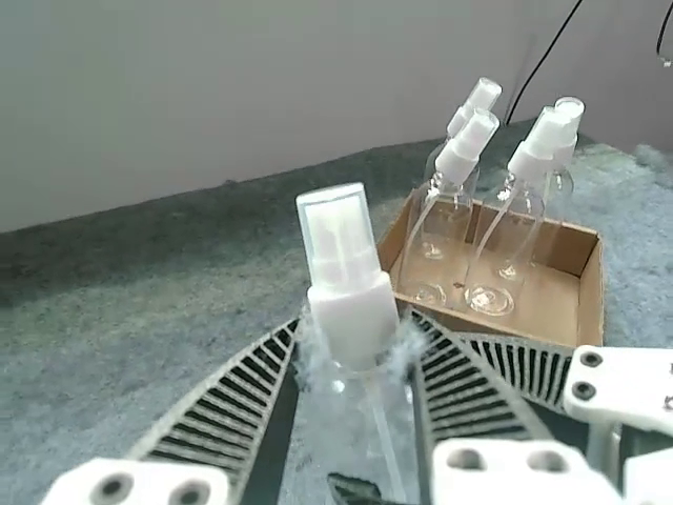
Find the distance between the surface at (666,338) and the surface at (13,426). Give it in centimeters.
43 centimeters

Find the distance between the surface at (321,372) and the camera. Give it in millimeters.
114 millimeters

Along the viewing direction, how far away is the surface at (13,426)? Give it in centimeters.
26 centimeters

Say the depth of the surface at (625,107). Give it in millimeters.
799 millimeters

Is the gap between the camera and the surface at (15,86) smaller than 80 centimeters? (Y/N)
Y

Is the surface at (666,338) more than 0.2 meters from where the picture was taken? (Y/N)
Y

